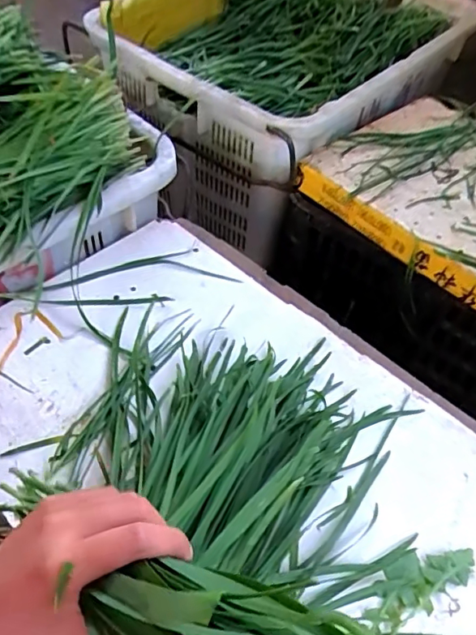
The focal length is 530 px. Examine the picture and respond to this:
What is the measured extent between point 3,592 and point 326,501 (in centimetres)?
31.3

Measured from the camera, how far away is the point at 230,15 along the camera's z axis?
1098 millimetres

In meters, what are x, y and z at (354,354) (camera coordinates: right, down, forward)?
(0.129, 0.043, 0.590)

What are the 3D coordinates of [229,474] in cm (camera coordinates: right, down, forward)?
(-0.7, 13.4, 44.0)

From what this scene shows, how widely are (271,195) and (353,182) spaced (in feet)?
0.462

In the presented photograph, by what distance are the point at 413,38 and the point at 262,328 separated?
0.752 meters

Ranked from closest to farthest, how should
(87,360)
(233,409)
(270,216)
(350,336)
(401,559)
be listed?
(401,559) < (233,409) < (87,360) < (350,336) < (270,216)

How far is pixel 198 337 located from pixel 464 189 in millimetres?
469

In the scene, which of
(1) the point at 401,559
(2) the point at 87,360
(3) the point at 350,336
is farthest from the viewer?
(3) the point at 350,336

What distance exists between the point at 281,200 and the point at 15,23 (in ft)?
1.398

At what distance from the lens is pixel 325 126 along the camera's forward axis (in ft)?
2.604

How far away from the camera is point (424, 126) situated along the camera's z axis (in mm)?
875

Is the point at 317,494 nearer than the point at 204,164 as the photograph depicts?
Yes

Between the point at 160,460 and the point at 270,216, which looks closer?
the point at 160,460

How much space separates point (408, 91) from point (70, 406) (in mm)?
846

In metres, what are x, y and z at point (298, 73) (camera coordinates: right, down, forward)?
(0.104, -0.426, 0.978)

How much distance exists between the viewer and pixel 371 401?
0.546 metres

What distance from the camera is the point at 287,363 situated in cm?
55.8

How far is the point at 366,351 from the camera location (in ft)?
1.963

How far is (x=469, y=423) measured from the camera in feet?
1.791

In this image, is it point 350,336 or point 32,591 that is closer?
point 32,591

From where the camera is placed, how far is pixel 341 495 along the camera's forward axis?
472 millimetres

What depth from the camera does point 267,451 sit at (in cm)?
47.9
